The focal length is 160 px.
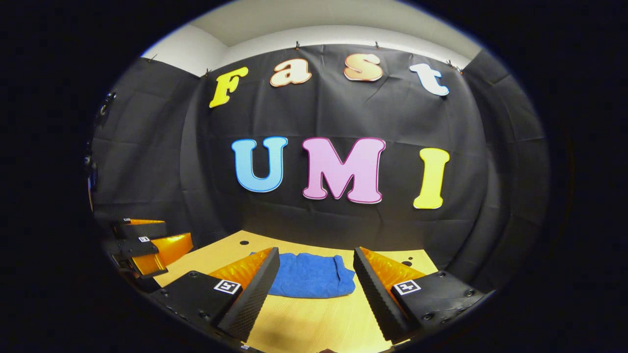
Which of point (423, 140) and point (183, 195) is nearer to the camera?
point (423, 140)

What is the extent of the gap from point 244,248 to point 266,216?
9.57 inches

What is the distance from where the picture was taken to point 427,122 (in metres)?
0.549

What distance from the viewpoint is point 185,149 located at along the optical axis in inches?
29.48

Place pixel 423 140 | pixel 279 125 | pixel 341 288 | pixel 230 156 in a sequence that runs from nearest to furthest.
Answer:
1. pixel 341 288
2. pixel 423 140
3. pixel 279 125
4. pixel 230 156

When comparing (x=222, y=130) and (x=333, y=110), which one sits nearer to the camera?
(x=333, y=110)

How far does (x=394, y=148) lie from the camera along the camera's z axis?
23.72 inches

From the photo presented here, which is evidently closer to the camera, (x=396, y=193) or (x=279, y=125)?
(x=396, y=193)

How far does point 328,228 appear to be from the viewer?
29.10 inches

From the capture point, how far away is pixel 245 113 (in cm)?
74.9

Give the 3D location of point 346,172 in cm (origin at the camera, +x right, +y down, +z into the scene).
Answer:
(13.0, -4.0, 65.8)

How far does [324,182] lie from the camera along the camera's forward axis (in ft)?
2.277

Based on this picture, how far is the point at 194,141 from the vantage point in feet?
2.617

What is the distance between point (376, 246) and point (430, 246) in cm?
32.4

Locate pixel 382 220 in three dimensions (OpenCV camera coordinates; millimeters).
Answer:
(309, 207, 654)

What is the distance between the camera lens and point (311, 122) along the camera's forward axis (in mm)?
680

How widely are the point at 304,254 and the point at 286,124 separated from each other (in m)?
0.717

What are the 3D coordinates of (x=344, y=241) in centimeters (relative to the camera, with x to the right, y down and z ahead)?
(14.8, 35.2, 73.2)

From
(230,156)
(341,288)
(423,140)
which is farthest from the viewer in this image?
(230,156)

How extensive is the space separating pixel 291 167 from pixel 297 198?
0.561 ft

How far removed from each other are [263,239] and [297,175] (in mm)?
480

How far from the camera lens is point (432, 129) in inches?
21.49

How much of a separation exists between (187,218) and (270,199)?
2.103 feet
